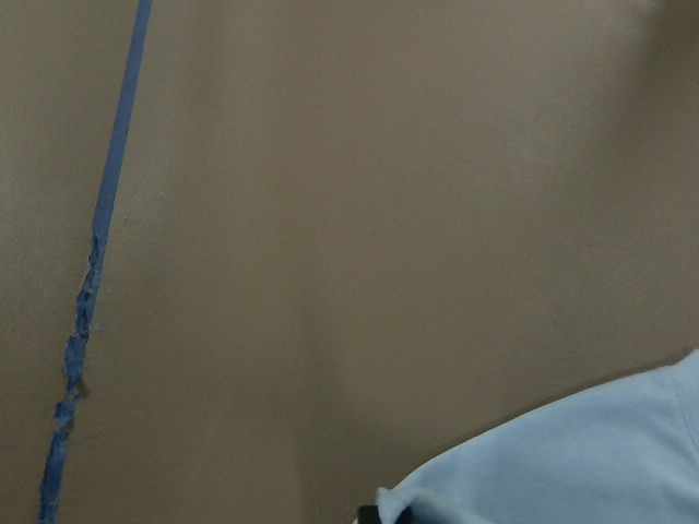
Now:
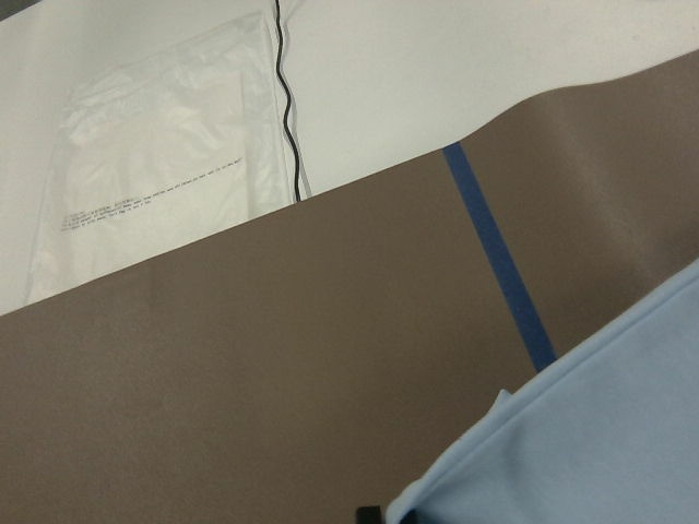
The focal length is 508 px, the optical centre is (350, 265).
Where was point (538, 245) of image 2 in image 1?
[165, 64]
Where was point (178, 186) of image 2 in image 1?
out of view
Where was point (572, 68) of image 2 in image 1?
out of view
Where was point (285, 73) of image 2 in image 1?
out of view
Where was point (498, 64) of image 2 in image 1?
out of view
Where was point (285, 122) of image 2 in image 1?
out of view
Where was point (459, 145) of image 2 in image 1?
out of view
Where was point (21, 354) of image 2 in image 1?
out of view
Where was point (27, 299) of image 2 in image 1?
out of view
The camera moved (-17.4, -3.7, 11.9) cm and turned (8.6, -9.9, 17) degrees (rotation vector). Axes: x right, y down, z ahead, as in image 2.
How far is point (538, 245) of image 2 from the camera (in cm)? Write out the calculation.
Match in image 1: (165, 64)
Lens distortion: small
Without the rotation = (165, 64) rotated by (-8.6, 9.9, -17) degrees = (229, 199)
Parallax in x = 229 - 538 = -309 px
Pixels from centre = 229 - 350 = -121 px
Depth = (focal length * move right - pixels from centre * move ahead) / parallax = (508 * (-17.4) - (-121) * 11.9) / (-309) = (-8839.2 - (-1439.9)) / (-309) = -7399.3 / (-309) = 23.9 cm
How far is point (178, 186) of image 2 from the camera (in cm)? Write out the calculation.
Match in image 1: out of view, so can't triangulate
Depth by eye ≈ 49.7 cm
